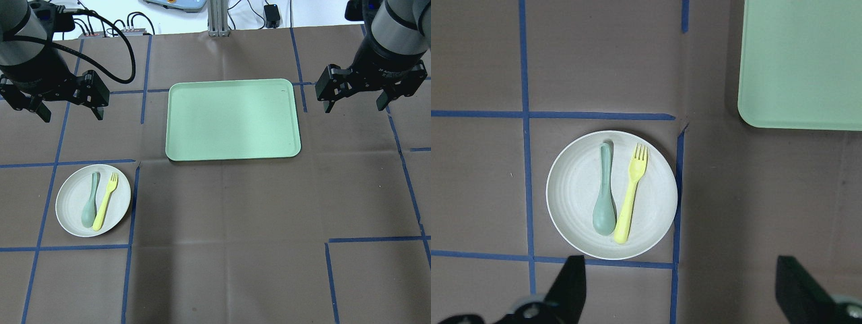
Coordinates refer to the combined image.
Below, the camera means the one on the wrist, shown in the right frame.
Work out how far the fork at (x=630, y=196) is from the camera's viewpoint.
A: 888 mm
B: 144 mm
C: 265 mm
D: 485 mm
-> D
Find the distance between point (x=690, y=214) and the camera.
A: 493 mm
B: 245 mm
C: 700 mm
D: 347 mm
-> A
What's the distance from my viewpoint to point (x=754, y=220)?
A: 864 mm
B: 273 mm
C: 486 mm
D: 153 mm
-> C
Find the distance between the plate at (x=569, y=198) and the camera.
A: 503 mm
B: 327 mm
-> A
How far does the camera sit from point (x=481, y=43)?
A: 473 mm
B: 904 mm
-> A
depth of point (x=756, y=60)
A: 217 mm
B: 312 mm
C: 449 mm
-> C
How far is point (x=740, y=51) to the plate at (x=569, y=198)?
A: 341 mm
B: 658 mm
-> A
